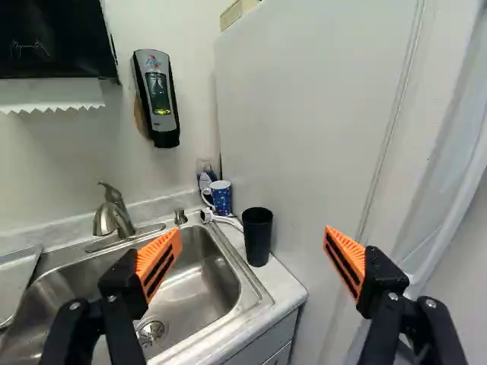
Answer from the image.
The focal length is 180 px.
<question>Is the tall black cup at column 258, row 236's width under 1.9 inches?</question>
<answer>no</answer>
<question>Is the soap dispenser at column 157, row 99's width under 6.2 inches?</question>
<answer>yes</answer>
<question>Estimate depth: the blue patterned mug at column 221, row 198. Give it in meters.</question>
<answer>Its depth is about 0.743 meters.</answer>
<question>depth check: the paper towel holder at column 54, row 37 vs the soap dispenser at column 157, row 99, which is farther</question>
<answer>It's the soap dispenser.</answer>
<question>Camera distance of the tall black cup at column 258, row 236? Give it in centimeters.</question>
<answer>It's 48.8 centimeters away.</answer>
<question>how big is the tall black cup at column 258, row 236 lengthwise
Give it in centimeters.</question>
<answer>close to 18.0 centimeters</answer>
